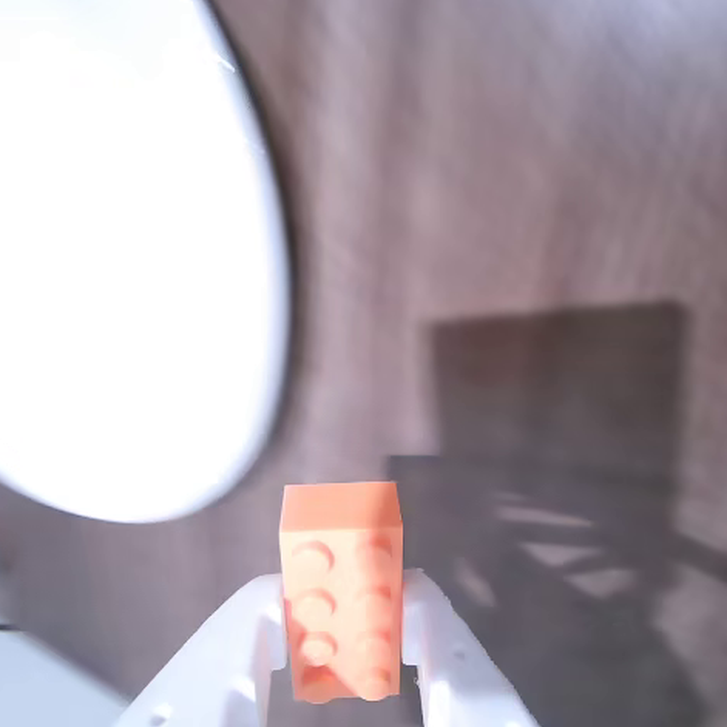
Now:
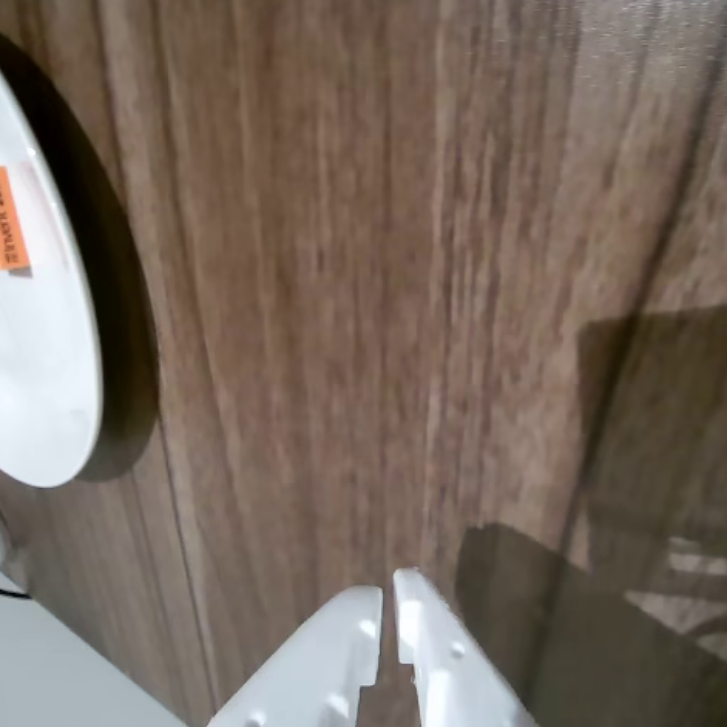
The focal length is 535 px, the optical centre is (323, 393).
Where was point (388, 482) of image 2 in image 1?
[641, 535]
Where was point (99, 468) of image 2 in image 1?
hidden
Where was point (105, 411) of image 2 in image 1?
hidden
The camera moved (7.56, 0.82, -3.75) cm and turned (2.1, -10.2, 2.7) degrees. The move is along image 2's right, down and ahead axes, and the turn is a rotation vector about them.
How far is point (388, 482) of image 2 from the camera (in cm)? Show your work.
Match in image 1: (641, 535)
Lens distortion: small
Corrected for the turn = (641, 535) rotated by (-2.1, 10.2, -2.7) degrees = (800, 558)
Disparity in x = 800 - 388 = 412 px
Pixels from centre = 800 - 323 = 477 px
Depth = (focal length * move right - pixels from centre * move ahead) / disparity = (535 * 7.56 - 477 * (-3.75)) / 412 = (4044.6 - (-1788.75)) / 412 = 5833.35 / 412 = 14.2 cm
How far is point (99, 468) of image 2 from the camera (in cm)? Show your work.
Match in image 1: hidden, so can't triangulate
Depth ~ 23.8 cm
